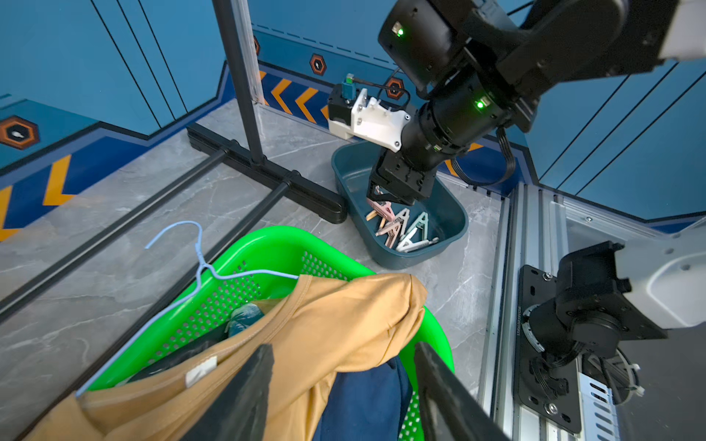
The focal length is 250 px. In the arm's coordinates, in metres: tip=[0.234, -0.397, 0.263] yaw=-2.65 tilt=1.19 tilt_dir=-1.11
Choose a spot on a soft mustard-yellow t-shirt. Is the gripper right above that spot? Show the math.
Soft mustard-yellow t-shirt: pixel (344, 313)
Spot straight below the gripper: (332, 406)
Error right in the picture ≈ 0.009 m
Error up in the picture ≈ 0.065 m
Picture right, in the arm's axes = (cos(yaw), sin(yaw)) = (cos(-2.65), sin(-2.65)) = (-0.882, -0.472)
Picture up, in the arm's axes = (-sin(yaw), cos(yaw)) = (0.472, -0.882)
Move = error right × picture right + error up × picture up = 0.009 × (-0.882, -0.472) + 0.065 × (0.472, -0.882) = (0.023, -0.062) m
New position = tip + move = (0.234, -0.397) + (0.023, -0.062) = (0.257, -0.459) m
Distance to move = √(0.023² + (-0.062)²) = 0.066 m
Lined up (within 0.02 m)? 0.066 ≥ 0.02, so no
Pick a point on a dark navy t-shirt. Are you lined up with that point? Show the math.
Dark navy t-shirt: pixel (363, 397)
Spot straight below the gripper: (332, 406)
Error right in the picture ≈ 0.027 m
Error up in the picture ≈ 0.006 m
Picture right, in the arm's axes = (cos(yaw), sin(yaw)) = (cos(-2.65), sin(-2.65)) = (-0.882, -0.472)
Picture up, in the arm's axes = (-sin(yaw), cos(yaw)) = (0.472, -0.882)
Move = error right × picture right + error up × picture up = 0.027 × (-0.882, -0.472) + 0.006 × (0.472, -0.882) = (-0.021, -0.018) m
New position = tip + move = (0.234, -0.397) + (-0.021, -0.018) = (0.213, -0.415) m
Distance to move = √((-0.021)² + (-0.018)²) = 0.028 m
Lined up (within 0.02 m)? 0.028 ≥ 0.02, so no
